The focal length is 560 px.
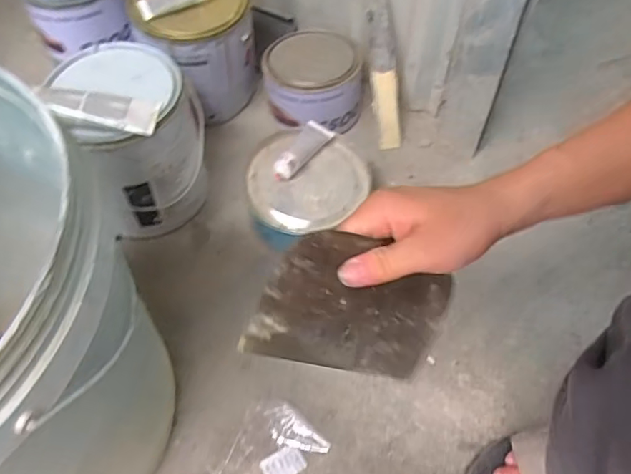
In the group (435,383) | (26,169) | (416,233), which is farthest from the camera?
(435,383)

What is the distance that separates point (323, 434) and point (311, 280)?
0.810 feet

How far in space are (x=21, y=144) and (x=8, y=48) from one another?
0.624 m

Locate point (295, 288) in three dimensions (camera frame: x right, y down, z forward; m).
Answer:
(-0.014, 0.036, 0.381)

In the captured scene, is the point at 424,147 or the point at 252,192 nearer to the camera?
the point at 252,192

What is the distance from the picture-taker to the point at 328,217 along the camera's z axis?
0.649m

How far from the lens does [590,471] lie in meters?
0.180

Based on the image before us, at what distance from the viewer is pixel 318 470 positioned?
544 millimetres

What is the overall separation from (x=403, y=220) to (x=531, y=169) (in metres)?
0.097

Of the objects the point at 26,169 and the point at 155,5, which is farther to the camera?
the point at 155,5

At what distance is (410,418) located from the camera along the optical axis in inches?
22.64

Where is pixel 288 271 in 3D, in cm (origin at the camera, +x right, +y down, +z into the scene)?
(-1.8, 2.3, 37.4)

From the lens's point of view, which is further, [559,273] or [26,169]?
[559,273]

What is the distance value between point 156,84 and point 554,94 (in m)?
0.576

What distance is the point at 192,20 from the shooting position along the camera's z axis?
68.8 centimetres

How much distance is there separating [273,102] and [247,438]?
439mm

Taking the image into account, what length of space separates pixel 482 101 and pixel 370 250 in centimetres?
38.3

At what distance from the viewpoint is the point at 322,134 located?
0.695 m

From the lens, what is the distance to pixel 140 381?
1.464 ft

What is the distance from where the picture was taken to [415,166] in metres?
0.762

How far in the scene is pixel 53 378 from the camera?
285 millimetres

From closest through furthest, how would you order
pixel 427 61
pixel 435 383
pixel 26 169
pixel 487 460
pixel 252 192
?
pixel 26 169 < pixel 487 460 < pixel 435 383 < pixel 252 192 < pixel 427 61

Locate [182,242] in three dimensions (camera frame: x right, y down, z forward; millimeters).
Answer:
(-167, 7, 695)
